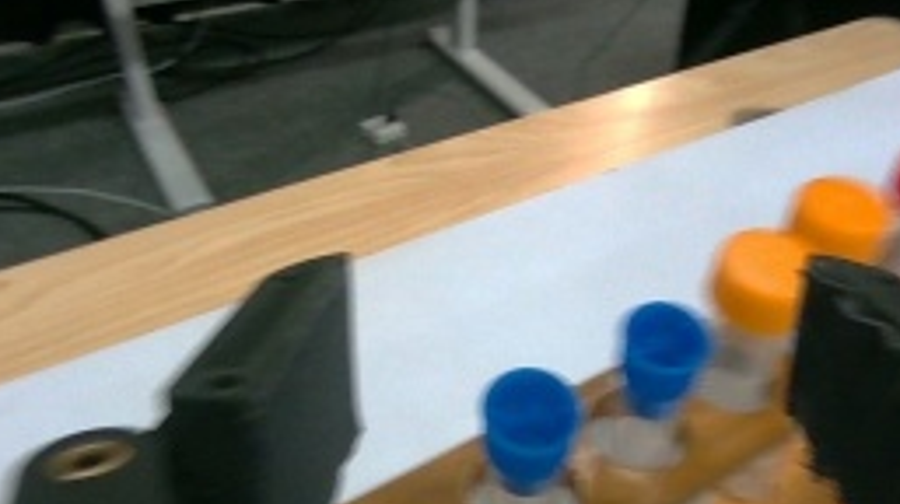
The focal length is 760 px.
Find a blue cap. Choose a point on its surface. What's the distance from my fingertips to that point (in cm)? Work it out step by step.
Where the fingertips would meet: pixel (569, 335), depth ~ 11.4 cm
Blue cap: pixel (534, 407), depth ~ 12.7 cm
Ahead = object depth - fingertip depth = 12.7 - 11.4 = 1.3 cm
Right of the fingertips ~ -0.5 cm
Down from the fingertips ~ 1.3 cm
Total distance = sqrt(ahead**2 + right**2 + down**2) = sqrt(1.3**2 + (-0.5)**2 + 1.3**2) = 1.9 cm
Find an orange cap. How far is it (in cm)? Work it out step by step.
Position in the image: (765, 257)
Opposite edges: (748, 332), (768, 232)
Size in pixels = sqrt((768 - 748)**2 + (332 - 232)**2) = 102 px
True size ~ 2.1 cm
Depth = focal length * true size / size in pixels = 760 * 2.1 / 102 = 15.6 cm
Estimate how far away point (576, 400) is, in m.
0.12
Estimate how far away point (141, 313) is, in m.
0.33
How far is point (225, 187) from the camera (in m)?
1.44
